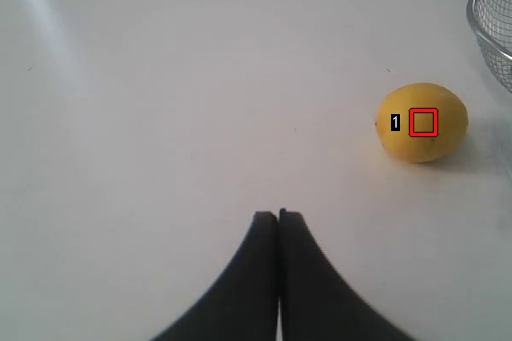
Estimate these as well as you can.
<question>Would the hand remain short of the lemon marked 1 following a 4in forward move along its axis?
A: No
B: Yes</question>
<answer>B</answer>
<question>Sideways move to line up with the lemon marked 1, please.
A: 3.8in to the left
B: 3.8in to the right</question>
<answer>B</answer>
